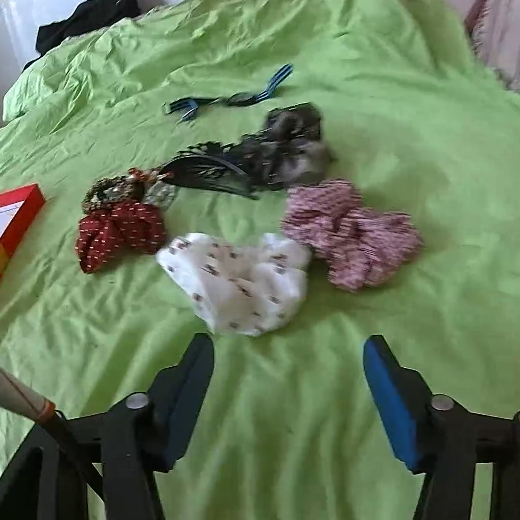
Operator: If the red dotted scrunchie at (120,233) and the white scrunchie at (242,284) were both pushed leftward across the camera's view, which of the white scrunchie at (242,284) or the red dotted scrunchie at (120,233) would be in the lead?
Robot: the red dotted scrunchie
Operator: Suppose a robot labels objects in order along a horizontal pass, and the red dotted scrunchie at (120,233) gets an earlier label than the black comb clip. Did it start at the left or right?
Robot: left
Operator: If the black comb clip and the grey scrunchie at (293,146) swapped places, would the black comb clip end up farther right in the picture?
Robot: yes
